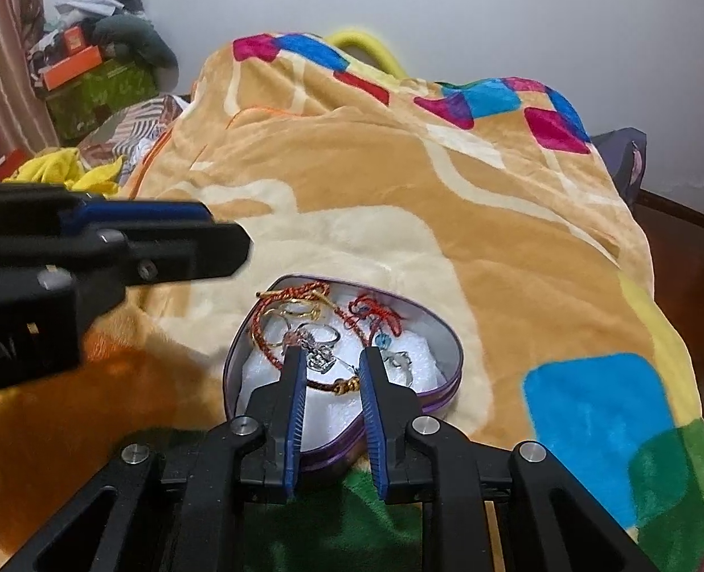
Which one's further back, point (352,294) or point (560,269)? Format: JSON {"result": "point (560,269)"}
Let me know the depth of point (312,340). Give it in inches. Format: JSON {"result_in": 6.3}
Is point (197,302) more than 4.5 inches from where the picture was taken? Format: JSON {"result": true}
